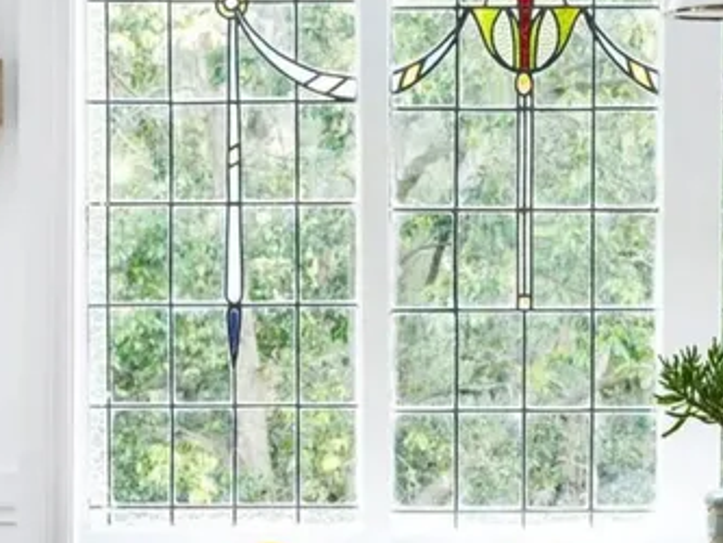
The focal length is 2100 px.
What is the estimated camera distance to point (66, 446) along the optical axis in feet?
14.6

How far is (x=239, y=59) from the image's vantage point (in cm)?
466

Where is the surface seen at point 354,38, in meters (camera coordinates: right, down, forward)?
(-0.02, -0.52, 4.66)

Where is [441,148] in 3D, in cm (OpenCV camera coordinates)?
(18, -27, 468)

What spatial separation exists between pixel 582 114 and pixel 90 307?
117 cm

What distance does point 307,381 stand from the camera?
466 cm

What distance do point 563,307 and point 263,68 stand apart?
2.79 ft

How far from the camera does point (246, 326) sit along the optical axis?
183 inches

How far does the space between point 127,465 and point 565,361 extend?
100 centimetres

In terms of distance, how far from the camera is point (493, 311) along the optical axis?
4681 millimetres

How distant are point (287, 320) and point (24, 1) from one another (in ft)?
2.99

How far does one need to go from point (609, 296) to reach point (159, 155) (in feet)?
3.43

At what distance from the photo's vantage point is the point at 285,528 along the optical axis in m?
4.64

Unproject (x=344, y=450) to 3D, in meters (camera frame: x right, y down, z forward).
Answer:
(-0.04, 0.40, 4.66)

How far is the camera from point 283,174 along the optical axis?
466 cm

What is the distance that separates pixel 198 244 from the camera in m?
4.65

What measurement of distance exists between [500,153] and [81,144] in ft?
3.04

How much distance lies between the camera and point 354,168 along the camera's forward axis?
466 centimetres
